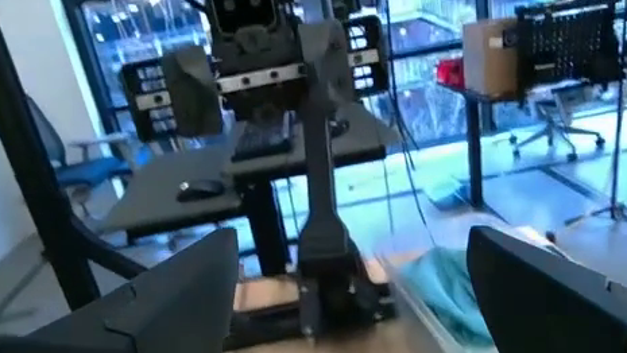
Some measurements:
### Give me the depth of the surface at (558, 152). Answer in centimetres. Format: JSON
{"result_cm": 331.5}

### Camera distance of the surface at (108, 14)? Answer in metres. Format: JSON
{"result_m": 3.306}

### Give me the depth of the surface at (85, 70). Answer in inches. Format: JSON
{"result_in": 132.5}

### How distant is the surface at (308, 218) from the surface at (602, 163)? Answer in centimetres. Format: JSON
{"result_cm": 317.4}

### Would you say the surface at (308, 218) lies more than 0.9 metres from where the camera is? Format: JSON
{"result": false}

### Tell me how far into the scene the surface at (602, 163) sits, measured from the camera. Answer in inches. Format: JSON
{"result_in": 120.5}

